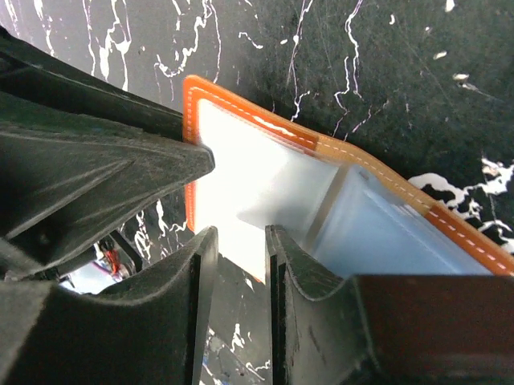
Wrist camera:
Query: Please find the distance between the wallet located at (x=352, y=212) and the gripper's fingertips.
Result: about 58 mm
